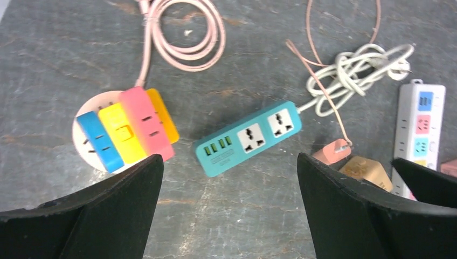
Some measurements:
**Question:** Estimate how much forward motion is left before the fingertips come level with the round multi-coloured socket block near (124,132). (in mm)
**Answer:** Approximately 60 millimeters.

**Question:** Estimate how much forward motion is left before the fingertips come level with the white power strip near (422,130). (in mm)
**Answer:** Approximately 185 millimeters.

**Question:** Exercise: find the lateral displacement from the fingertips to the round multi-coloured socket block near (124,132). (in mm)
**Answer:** Estimate: 101 millimeters to the left.

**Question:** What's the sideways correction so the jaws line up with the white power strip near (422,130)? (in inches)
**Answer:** 13.8 inches to the right, approximately.

